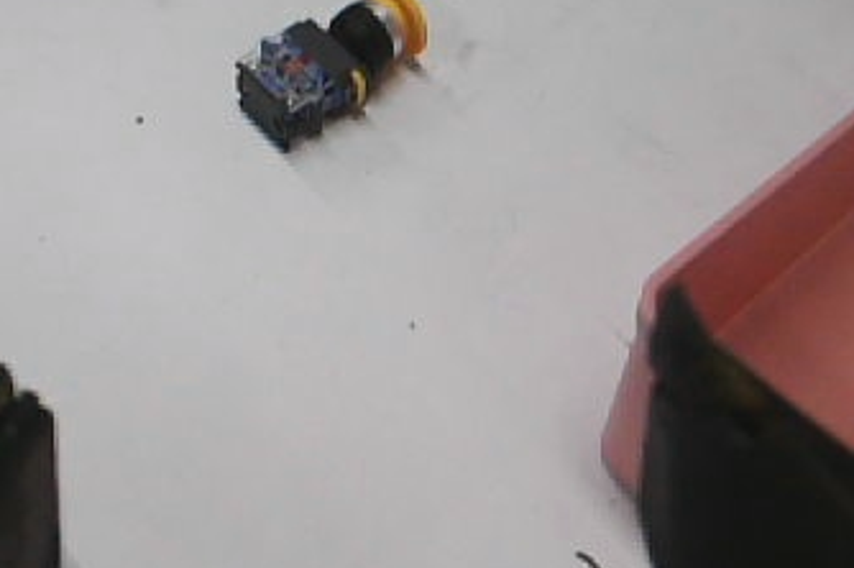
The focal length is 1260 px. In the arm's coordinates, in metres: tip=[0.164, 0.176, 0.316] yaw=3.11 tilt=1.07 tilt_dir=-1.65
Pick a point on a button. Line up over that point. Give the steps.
Button: pixel (326, 62)
Spot straight below the gripper: below the picture
Offset right in the picture ≈ 0.018 m
Offset up in the picture ≈ 0.283 m
Picture right, in the arm's axes = (cos(yaw), sin(yaw)) = (cos(3.11), sin(3.11)) = (-1.000, 0.032)
Picture up, in the arm's axes = (-sin(yaw), cos(yaw)) = (-0.032, -1.000)
Move = offset right × picture right + offset up × picture up = 0.018 × (-1.000, 0.032) + 0.283 × (-0.032, -1.000) = (-0.027, -0.282) m
Goal = tip + move = (0.164, 0.176) + (-0.027, -0.282) = (0.137, -0.106) m
Distance to move = √((-0.027)² + (-0.282)²) = 0.283 m
Lined up to begin with (within 0.02 m)? 0.283 ≥ 0.02, so no
